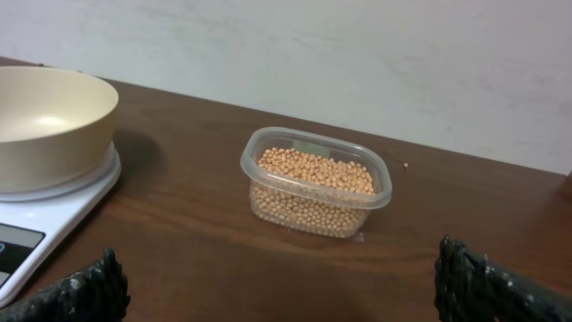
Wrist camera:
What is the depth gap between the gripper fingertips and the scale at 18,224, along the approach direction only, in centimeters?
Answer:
Around 14.8 cm.
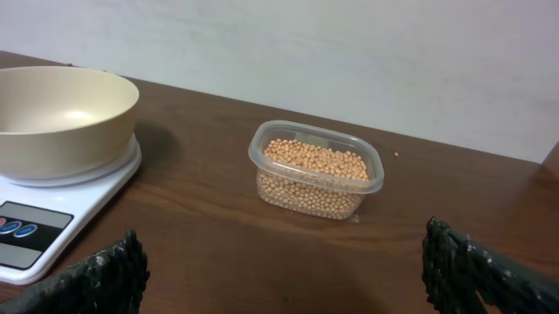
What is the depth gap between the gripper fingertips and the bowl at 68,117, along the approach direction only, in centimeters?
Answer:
Around 27.0 cm.
